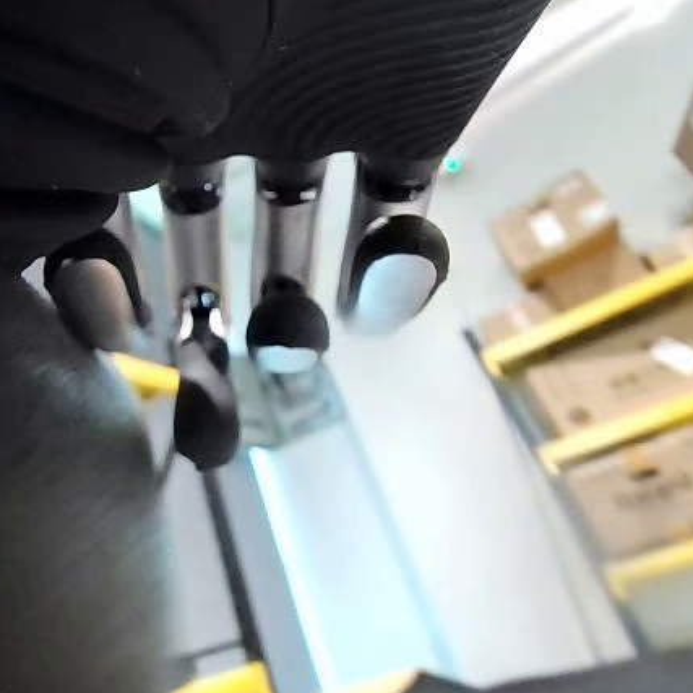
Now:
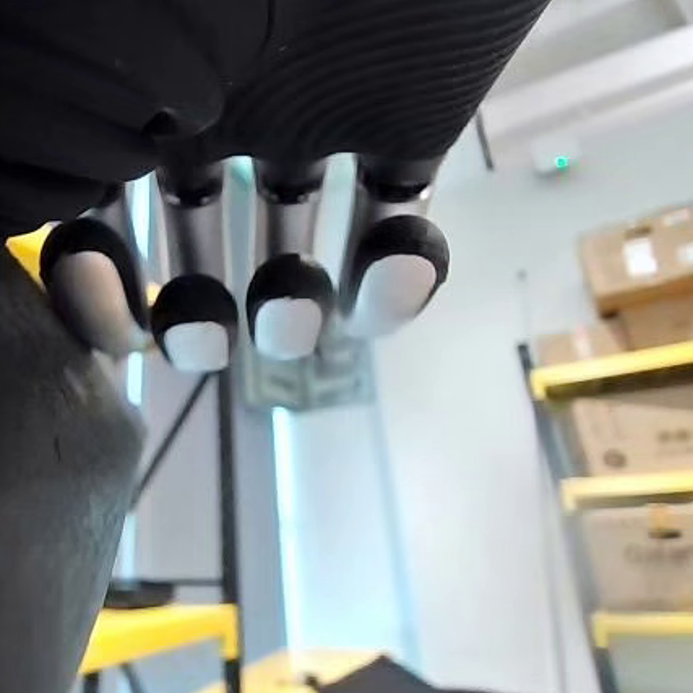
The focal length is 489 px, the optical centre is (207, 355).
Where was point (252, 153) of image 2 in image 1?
on the gripper
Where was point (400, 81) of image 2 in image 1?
on the gripper
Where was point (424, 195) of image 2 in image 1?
on the gripper
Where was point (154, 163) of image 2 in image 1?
on the gripper
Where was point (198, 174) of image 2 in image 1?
on the gripper
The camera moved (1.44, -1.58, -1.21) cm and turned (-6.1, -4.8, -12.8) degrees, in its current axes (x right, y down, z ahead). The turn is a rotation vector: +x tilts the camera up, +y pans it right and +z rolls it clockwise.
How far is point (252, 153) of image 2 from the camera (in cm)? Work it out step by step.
In image 1: it moves with the camera, so can't triangulate
Estimated depth ≈ 8.7 cm
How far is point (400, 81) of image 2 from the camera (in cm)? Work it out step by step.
In image 1: it moves with the camera, so can't triangulate
Estimated depth ≈ 6.3 cm
